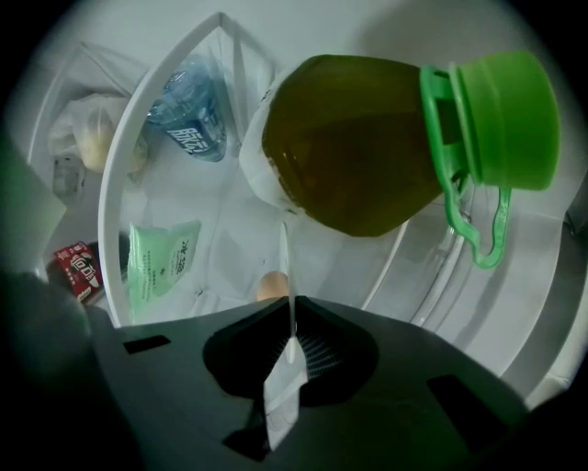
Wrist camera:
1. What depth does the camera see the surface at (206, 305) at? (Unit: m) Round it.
0.29
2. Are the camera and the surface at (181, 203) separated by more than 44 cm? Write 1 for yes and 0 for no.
0
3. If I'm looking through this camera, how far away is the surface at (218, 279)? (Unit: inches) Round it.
13
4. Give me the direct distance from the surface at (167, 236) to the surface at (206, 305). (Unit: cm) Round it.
26
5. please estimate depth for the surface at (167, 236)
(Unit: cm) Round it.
12
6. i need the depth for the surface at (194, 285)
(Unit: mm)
319
